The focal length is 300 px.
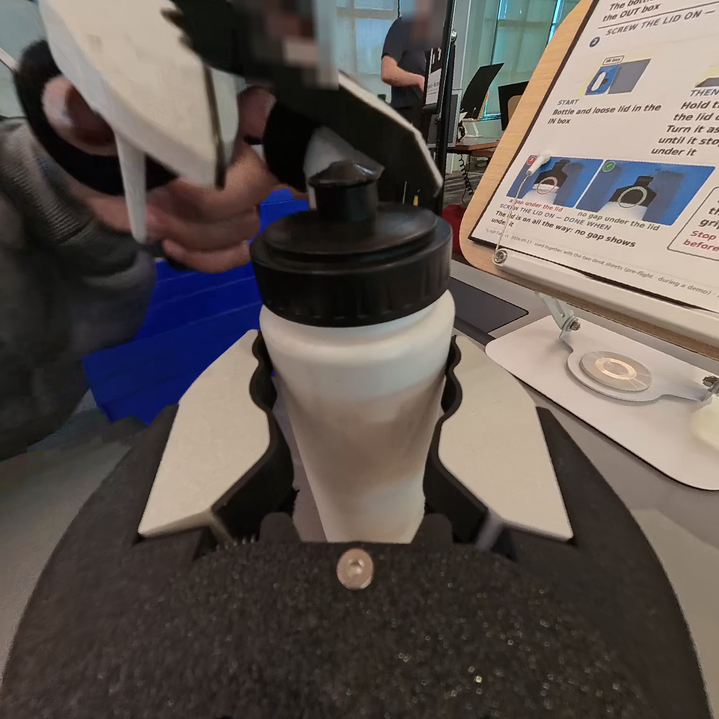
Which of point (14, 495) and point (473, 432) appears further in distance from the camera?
point (14, 495)

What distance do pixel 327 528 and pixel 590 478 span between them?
0.139 m

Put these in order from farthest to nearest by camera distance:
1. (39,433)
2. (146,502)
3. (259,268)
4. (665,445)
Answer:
(39,433) > (665,445) > (259,268) > (146,502)

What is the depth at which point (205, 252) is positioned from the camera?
167mm

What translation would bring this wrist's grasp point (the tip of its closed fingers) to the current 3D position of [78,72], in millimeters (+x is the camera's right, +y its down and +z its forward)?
(-58, -50, -80)

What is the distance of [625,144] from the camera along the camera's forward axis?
221 mm

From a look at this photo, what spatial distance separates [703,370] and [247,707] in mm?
472

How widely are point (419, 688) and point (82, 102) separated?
0.173m

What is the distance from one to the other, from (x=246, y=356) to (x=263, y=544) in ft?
0.221

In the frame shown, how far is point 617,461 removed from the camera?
25.2cm

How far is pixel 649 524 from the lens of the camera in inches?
8.38

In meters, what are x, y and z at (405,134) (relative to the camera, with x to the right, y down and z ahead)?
(0.018, -0.087, 0.117)

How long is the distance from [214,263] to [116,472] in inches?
5.26

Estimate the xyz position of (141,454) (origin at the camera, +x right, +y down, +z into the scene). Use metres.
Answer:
(-0.052, 0.023, 0.072)

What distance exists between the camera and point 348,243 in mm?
78

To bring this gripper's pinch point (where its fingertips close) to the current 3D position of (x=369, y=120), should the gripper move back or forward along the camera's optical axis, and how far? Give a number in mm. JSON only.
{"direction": "back", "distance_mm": 24}

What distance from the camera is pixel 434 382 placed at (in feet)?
0.356

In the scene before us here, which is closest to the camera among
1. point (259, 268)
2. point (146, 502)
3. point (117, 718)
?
point (117, 718)

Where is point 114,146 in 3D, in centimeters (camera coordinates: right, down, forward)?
(-9.4, -8.2, 11.6)

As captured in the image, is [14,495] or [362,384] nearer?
[362,384]

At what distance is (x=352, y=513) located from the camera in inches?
5.63

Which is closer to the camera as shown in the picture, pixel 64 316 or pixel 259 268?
pixel 259 268

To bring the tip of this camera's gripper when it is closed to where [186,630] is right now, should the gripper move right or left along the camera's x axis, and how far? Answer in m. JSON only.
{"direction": "left", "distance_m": 0.024}

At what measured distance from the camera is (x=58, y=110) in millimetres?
102

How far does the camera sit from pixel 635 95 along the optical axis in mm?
219

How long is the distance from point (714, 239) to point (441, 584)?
10.53 inches

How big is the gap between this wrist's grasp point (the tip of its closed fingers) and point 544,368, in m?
0.288
